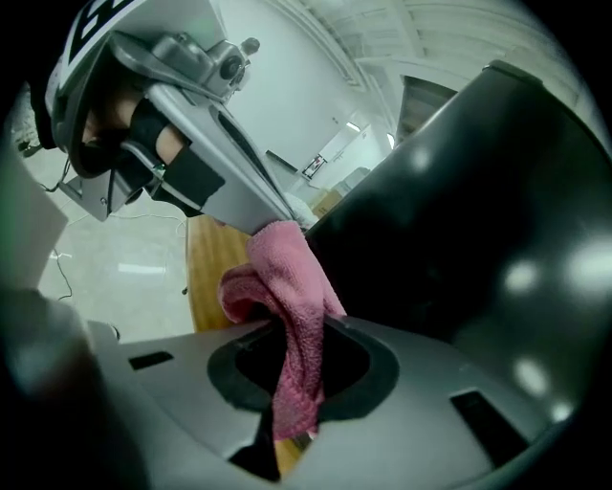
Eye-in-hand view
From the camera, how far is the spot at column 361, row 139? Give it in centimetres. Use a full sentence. From the lens, the spot at column 361, row 139 is about 298.1 cm away.
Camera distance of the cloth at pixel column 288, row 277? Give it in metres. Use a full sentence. In camera coordinates, the cloth at pixel column 288, row 277 has a depth of 0.093 m.
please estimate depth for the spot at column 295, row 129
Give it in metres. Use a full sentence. Measured from the camera, the spot at column 295, row 129 is 2.646 m away.
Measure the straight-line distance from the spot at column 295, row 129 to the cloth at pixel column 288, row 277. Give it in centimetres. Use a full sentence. Between the spot at column 295, row 129 and the cloth at pixel column 288, row 277, the distance is 353.7 cm.
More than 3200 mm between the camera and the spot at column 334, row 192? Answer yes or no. No.
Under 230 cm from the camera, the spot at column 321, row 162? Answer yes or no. No.
